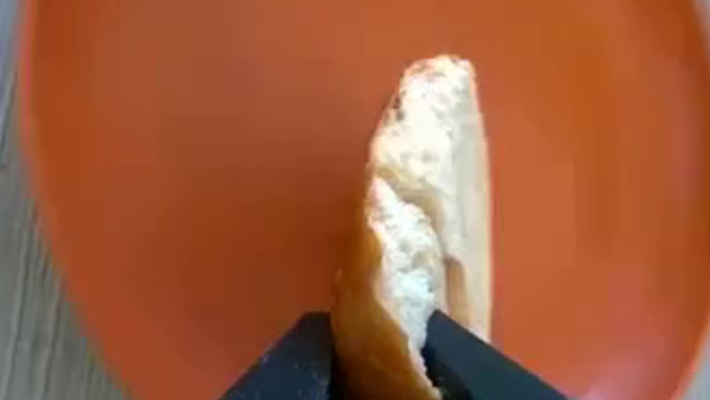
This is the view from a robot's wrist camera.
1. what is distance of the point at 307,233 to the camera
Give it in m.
0.161
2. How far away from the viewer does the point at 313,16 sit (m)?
0.173
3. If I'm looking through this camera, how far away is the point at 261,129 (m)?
0.161
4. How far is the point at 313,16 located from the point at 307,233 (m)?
0.054
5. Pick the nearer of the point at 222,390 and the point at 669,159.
point at 222,390
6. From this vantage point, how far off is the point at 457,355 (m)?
0.087
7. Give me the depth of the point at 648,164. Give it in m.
0.213
